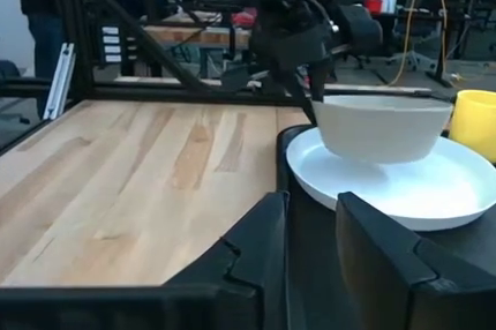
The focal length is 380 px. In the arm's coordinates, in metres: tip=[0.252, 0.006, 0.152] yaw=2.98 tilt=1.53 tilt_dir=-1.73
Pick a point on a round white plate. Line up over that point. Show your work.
Round white plate: at (421, 192)
Spot straight below the gripper: below the picture
Offset right in the picture ≈ 0.152 m
Offset up in the picture ≈ 0.291 m
Picture right, in the arm's axes = (cos(yaw), sin(yaw)) = (cos(2.98), sin(2.98)) = (-0.987, 0.161)
Picture up, in the arm's axes = (-sin(yaw), cos(yaw)) = (-0.161, -0.987)
Move = offset right · picture right + offset up · picture up = 0.152 · (-0.987, 0.161) + 0.291 · (-0.161, -0.987) = (-0.197, -0.263) m
New position = tip + move = (0.252, 0.006) + (-0.197, -0.263) = (0.055, -0.257) m
Length of the move = √((-0.197)² + (-0.263)²) = 0.329 m
Lined up before the move (within 0.02 m)? 0.329 ≥ 0.02, so no
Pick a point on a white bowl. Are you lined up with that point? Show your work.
White bowl: at (383, 130)
Spot straight below the gripper: below the picture
Offset right in the picture ≈ 0.090 m
Offset up in the picture ≈ 0.259 m
Picture right, in the arm's axes = (cos(yaw), sin(yaw)) = (cos(2.98), sin(2.98)) = (-0.987, 0.161)
Picture up, in the arm's axes = (-sin(yaw), cos(yaw)) = (-0.161, -0.987)
Move = offset right · picture right + offset up · picture up = 0.090 · (-0.987, 0.161) + 0.259 · (-0.161, -0.987) = (-0.131, -0.241) m
New position = tip + move = (0.252, 0.006) + (-0.131, -0.241) = (0.121, -0.235) m
Length of the move = √((-0.131)² + (-0.241)²) = 0.274 m
Lined up (within 0.02 m)? 0.274 ≥ 0.02, so no
